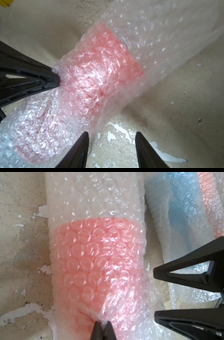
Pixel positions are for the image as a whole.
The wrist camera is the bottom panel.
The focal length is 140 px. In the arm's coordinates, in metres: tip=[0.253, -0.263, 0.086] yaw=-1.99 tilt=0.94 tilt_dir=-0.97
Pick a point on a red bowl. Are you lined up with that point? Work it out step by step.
Red bowl: pixel (93, 261)
Going straight down, the gripper lands at: (63, 317)
Gap right in the image ≈ -0.011 m (measured parallel to the ground, though from here the point appears right of the landing spot)
Gap up in the image ≈ 0.041 m
Image right, in the arm's axes = (cos(yaw), sin(yaw)) = (cos(-1.99), sin(-1.99)) = (-0.407, -0.913)
Image up, in the arm's axes = (-sin(yaw), cos(yaw)) = (0.913, -0.407)
Move = gap right · image right + gap up · image up = -0.011 · (-0.407, -0.913) + 0.041 · (0.913, -0.407) = (0.042, -0.007) m
Goal = tip + move = (0.253, -0.263) + (0.042, -0.007) = (0.295, -0.270) m
Distance to move = √(0.042² + (-0.007)²) = 0.043 m
Lined up (within 0.02 m)? 0.043 ≥ 0.02, so no
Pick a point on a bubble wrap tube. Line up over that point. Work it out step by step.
Bubble wrap tube: pixel (93, 192)
Going straight down, the gripper lands at: (63, 317)
Gap right in the image ≈ -0.012 m (measured parallel to the ground, though from here the point appears right of the landing spot)
Gap up in the image ≈ 0.092 m
Image right, in the arm's axes = (cos(yaw), sin(yaw)) = (cos(-1.99), sin(-1.99)) = (-0.407, -0.913)
Image up, in the arm's axes = (-sin(yaw), cos(yaw)) = (0.913, -0.407)
Move = gap right · image right + gap up · image up = -0.012 · (-0.407, -0.913) + 0.092 · (0.913, -0.407) = (0.089, -0.026) m
Goal = tip + move = (0.253, -0.263) + (0.089, -0.026) = (0.342, -0.289) m
Distance to move = √(0.089² + (-0.026)²) = 0.093 m
Lined up already (within 0.02 m)? 0.093 ≥ 0.02, so no
